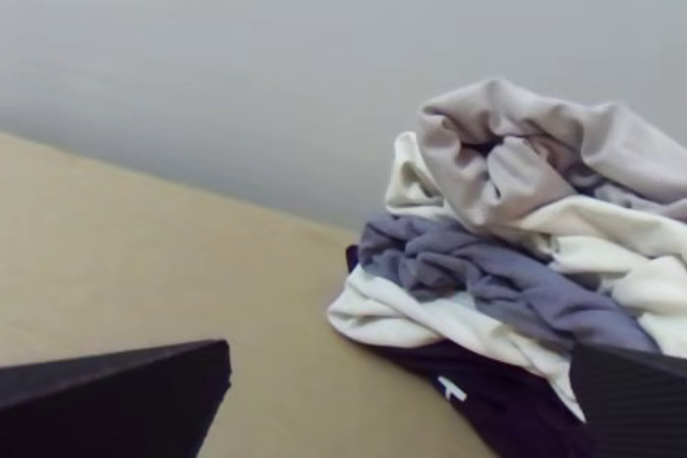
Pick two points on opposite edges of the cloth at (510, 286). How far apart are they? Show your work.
True span ≈ 3.8 cm
Edge pixels: (499, 318), (523, 253)
Apparent span = sqrt((523 - 499)^2 + (318 - 253)^2) = 69 px
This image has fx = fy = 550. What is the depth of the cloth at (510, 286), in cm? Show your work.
Distance from the camera = focal length * true span / apparent span = 550 * 3.8 / 69 = 30.3 cm
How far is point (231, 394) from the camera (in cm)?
28.7
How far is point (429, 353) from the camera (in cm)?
33.5
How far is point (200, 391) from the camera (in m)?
0.092
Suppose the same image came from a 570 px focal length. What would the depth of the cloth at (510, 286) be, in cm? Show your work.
Distance from the camera = focal length * true span / apparent span = 570 * 3.8 / 69 = 31.4 cm
